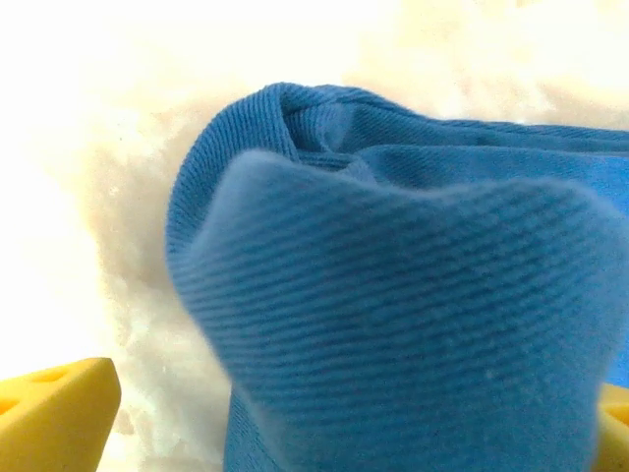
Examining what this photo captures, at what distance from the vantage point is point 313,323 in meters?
0.064

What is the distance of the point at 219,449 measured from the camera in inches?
5.81

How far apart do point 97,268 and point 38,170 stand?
0.032 meters

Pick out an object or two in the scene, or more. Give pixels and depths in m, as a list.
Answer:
- pants [393, 295]: 0.061 m

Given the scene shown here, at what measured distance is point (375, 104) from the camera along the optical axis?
0.123m

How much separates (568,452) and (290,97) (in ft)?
0.319

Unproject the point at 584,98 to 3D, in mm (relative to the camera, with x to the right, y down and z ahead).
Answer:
(108, -55, 150)

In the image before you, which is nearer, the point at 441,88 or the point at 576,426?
the point at 576,426

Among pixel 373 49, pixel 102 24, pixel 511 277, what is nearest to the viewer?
pixel 511 277

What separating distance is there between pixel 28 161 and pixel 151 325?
6.0cm

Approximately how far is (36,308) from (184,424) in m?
0.064

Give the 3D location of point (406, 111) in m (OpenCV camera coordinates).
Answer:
(0.033, -0.042, 0.128)

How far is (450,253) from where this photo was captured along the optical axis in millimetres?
59

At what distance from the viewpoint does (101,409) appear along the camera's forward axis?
8.8cm

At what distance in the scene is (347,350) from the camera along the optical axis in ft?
0.206

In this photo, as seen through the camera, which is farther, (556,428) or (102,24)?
(102,24)

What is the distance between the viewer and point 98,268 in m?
0.117

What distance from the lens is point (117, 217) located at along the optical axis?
0.115m
